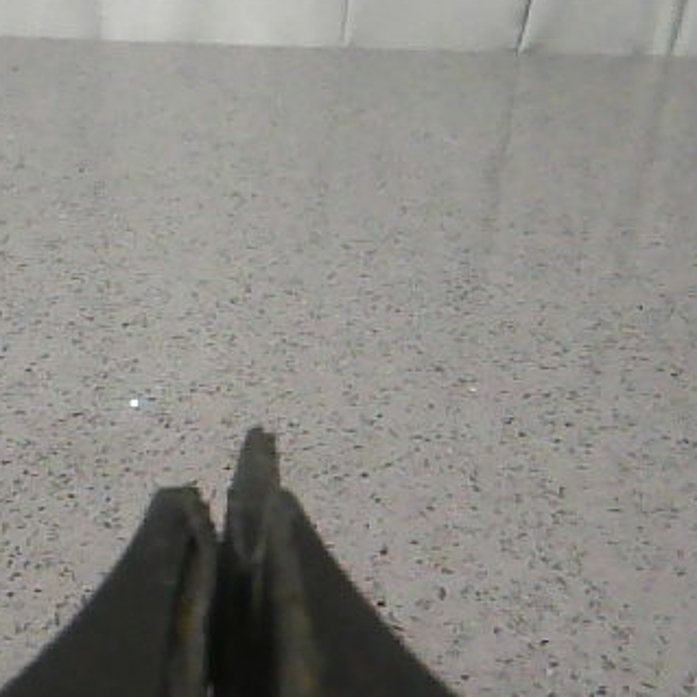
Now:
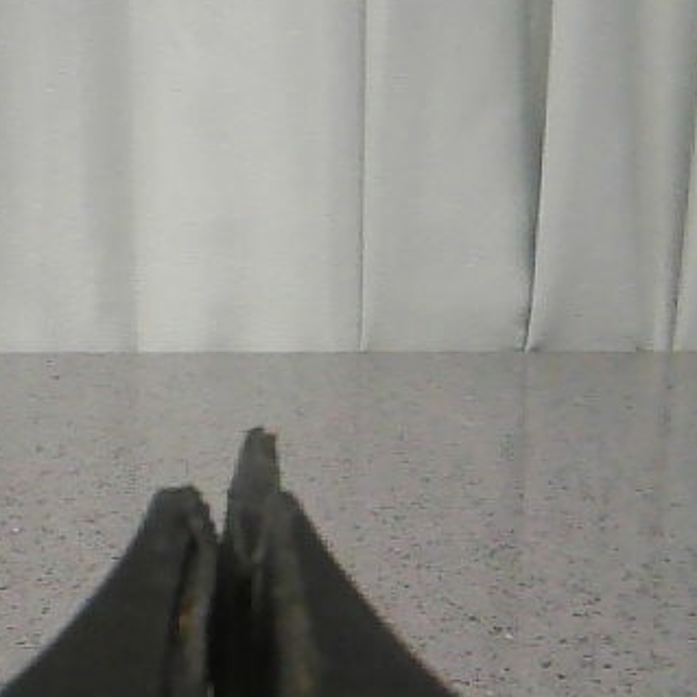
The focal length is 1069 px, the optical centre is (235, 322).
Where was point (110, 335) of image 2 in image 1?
[72, 18]
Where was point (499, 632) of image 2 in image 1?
[463, 385]
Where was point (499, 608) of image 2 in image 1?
[467, 358]
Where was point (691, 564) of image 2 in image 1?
[663, 313]
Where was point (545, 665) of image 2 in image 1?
[506, 421]
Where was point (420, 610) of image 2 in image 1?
[388, 359]
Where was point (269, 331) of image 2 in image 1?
[246, 21]
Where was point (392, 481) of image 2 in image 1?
[367, 209]
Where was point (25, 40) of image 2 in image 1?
out of view
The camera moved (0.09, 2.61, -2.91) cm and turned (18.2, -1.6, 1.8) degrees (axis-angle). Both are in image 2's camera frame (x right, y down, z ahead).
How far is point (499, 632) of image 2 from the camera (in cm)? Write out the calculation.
Same point in image 1: (463, 385)
Lens distortion: small
Without the rotation = (463, 385) rotated by (-18.2, 1.6, -1.8) degrees = (520, 738)
Parallax in y = 738 - 632 = 106 px
Pixels from centre = 738 - 322 = 416 px
Depth = (focal length * move down - pixels from centre * move ahead) / parallax = (1069 * 2.61 - 416 * (-2.91)) / 106 = (2790.09 - (-1210.56)) / 106 = 4000.65 / 106 = 37.7 cm
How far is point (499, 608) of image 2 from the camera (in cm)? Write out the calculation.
Same point in image 1: (467, 358)
Lens distortion: small
Without the rotation = (467, 358) rotated by (-18.2, 1.6, -1.8) degrees = (521, 707)
Parallax in y = 707 - 608 = 99 px
Pixels from centre = 707 - 322 = 385 px
Depth = (focal length * move down - pixels from centre * move ahead) / parallax = (1069 * 2.61 - 385 * (-2.91)) / 99 = (2790.09 - (-1120.35)) / 99 = 3910.44 / 99 = 39.5 cm
